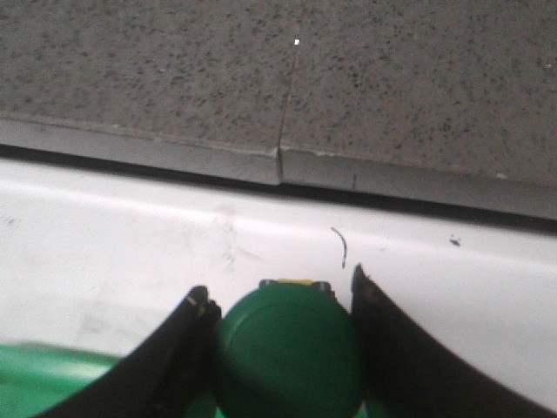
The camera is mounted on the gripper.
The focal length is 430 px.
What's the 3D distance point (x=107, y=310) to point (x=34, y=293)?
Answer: 48 mm
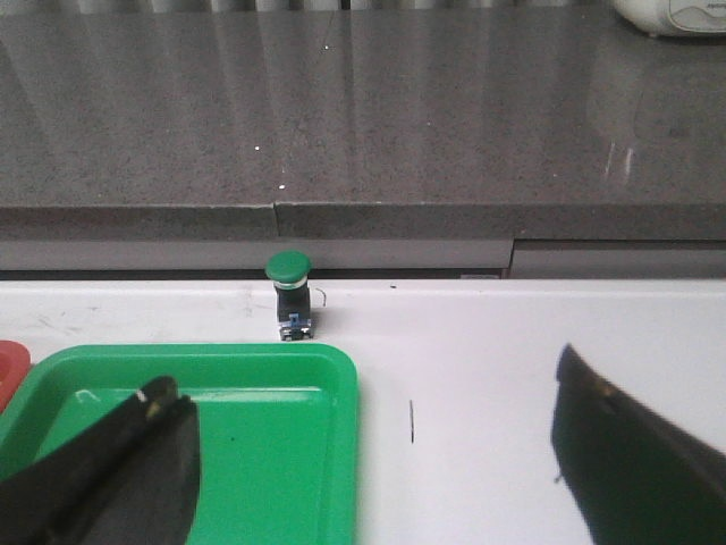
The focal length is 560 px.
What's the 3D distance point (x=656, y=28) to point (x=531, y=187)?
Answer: 471 mm
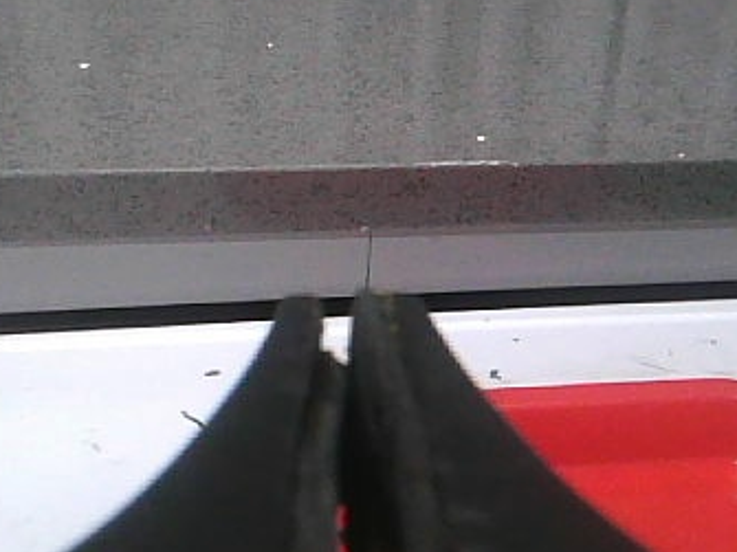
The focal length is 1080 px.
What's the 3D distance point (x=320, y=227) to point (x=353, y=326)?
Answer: 469 mm
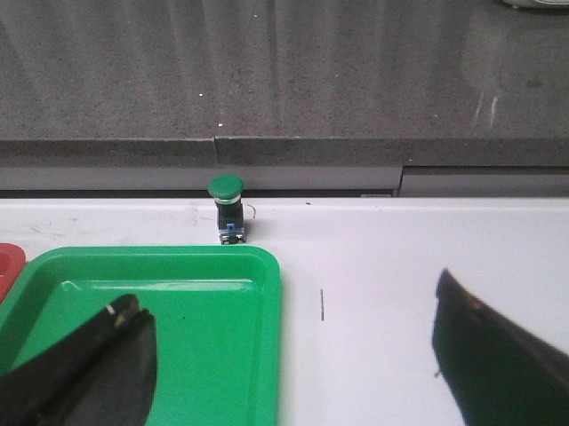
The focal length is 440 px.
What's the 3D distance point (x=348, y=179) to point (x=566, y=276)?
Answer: 255 mm
